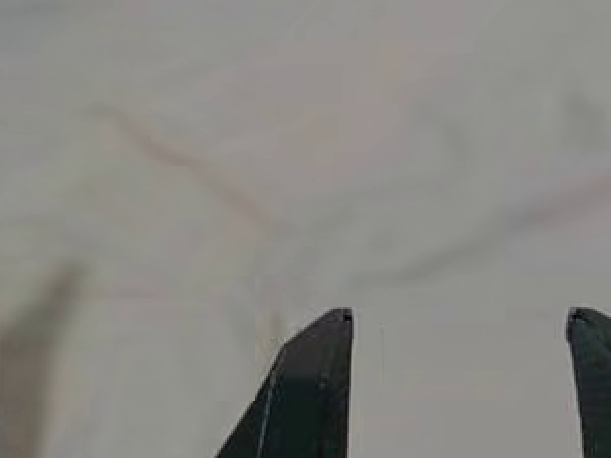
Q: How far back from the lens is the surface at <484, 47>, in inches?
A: 17.8
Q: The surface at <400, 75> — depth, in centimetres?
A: 46.6
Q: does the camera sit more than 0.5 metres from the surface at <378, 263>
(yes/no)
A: No
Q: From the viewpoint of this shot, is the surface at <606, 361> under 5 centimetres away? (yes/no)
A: No
